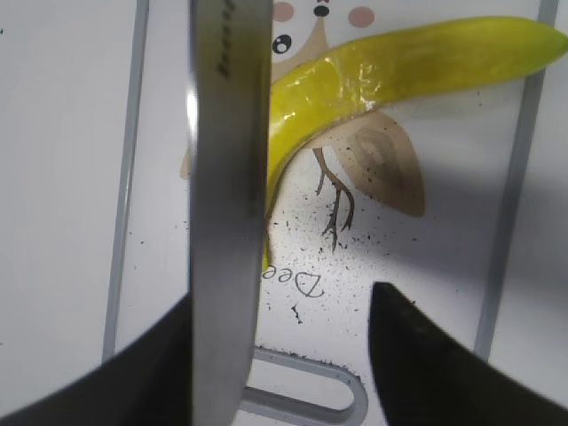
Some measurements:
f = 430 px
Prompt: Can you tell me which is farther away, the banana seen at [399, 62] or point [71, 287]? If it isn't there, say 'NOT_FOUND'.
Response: Point [71, 287]

